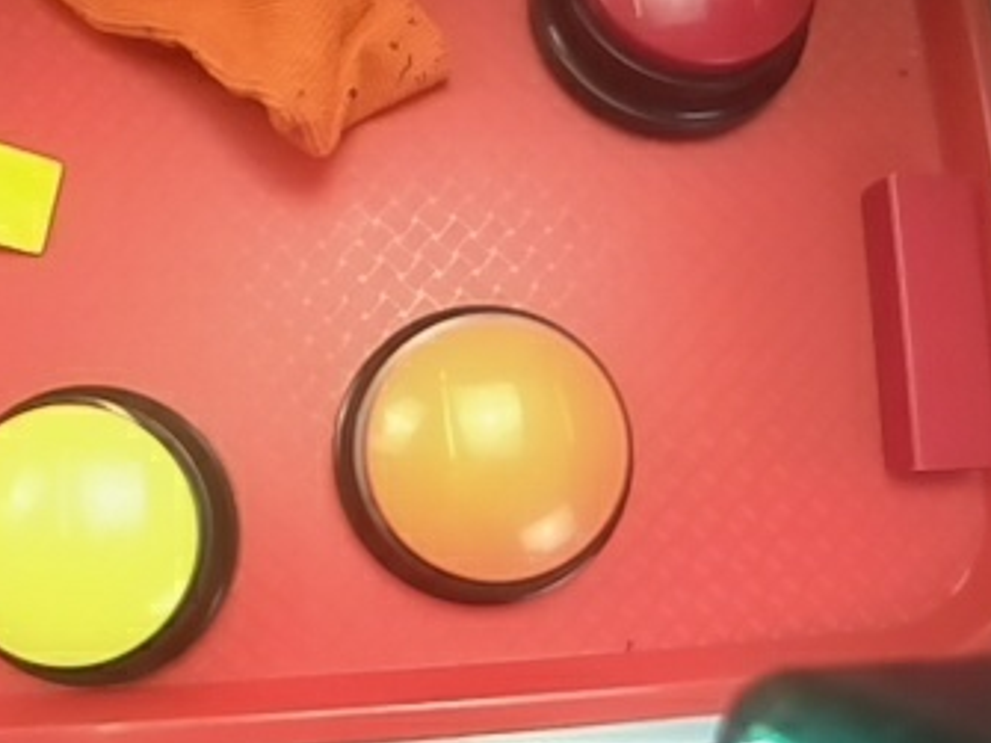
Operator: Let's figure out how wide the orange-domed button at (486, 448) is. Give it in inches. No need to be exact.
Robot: 3 in
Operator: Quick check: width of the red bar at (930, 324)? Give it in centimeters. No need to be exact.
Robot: 4 cm
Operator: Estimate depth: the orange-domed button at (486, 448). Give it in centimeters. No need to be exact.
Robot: 26 cm
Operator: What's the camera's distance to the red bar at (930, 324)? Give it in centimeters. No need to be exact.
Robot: 29 cm
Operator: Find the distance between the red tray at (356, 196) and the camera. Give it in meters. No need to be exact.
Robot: 0.30 m
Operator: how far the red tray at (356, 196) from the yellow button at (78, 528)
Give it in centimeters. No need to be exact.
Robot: 13 cm
